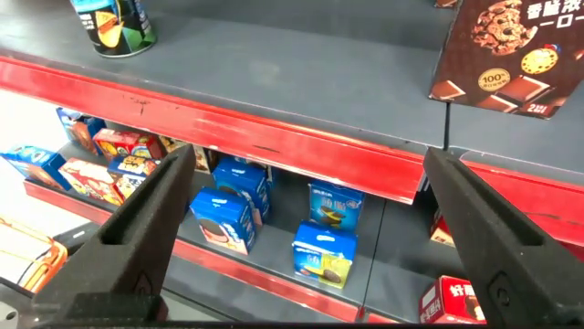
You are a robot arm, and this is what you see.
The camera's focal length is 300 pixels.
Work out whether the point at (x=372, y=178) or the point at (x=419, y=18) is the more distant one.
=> Between the point at (x=419, y=18) and the point at (x=372, y=178), the one that lies farther from the camera is the point at (x=419, y=18).
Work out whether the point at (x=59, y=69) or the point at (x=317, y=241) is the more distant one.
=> Between the point at (x=317, y=241) and the point at (x=59, y=69), the one that lies farther from the camera is the point at (x=317, y=241).
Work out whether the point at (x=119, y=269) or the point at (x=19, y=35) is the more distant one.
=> Between the point at (x=19, y=35) and the point at (x=119, y=269), the one that lies farther from the camera is the point at (x=19, y=35).
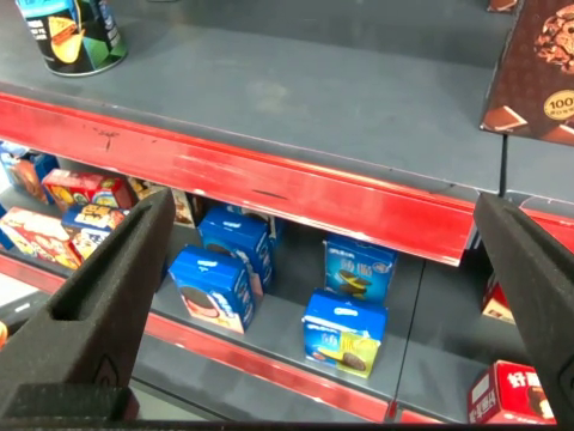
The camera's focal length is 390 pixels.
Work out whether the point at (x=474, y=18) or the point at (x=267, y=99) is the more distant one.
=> Between the point at (x=267, y=99) and the point at (x=474, y=18), the one that lies farther from the camera is the point at (x=474, y=18).
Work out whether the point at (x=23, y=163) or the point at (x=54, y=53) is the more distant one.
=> Between the point at (x=54, y=53) and the point at (x=23, y=163), the one that lies farther from the camera is the point at (x=23, y=163).
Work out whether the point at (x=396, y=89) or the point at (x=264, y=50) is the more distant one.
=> Between the point at (x=264, y=50) and the point at (x=396, y=89), the one that lies farther from the camera is the point at (x=264, y=50).
